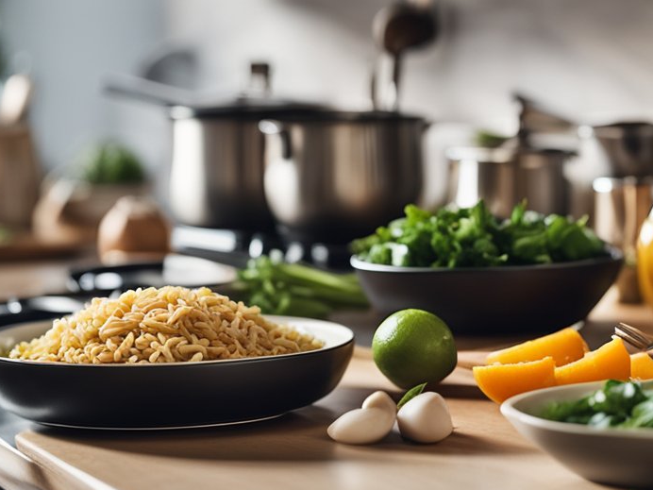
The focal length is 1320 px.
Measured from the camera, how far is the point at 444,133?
8.32ft

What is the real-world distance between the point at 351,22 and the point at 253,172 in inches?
25.5

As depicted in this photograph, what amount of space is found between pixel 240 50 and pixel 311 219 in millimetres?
1377

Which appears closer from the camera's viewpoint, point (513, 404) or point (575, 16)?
point (513, 404)

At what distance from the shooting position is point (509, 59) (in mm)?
2337

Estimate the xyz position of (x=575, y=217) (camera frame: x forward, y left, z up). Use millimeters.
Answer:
(2085, -395, 44)

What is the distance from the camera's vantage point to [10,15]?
4758 millimetres

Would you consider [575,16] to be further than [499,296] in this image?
Yes

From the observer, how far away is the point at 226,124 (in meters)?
2.31

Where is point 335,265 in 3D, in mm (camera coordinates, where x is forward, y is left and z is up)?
(2103, -14, -33)

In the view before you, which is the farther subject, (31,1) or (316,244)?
(31,1)

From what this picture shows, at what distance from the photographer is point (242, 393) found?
1.11 metres

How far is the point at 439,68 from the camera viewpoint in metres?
2.56

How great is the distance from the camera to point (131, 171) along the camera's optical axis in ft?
10.6

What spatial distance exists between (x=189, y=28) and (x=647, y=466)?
2.92 meters

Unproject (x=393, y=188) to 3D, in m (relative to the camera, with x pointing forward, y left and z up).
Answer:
(2.09, -0.11, 0.09)

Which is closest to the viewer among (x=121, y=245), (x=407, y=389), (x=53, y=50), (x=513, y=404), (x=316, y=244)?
(x=513, y=404)

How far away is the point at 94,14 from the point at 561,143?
2292 millimetres

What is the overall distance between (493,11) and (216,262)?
2.19ft

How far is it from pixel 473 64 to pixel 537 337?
107 centimetres

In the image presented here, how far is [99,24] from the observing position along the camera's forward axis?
4.13 meters

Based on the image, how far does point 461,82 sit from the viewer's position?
2487 millimetres

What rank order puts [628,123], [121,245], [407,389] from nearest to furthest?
[407,389], [628,123], [121,245]
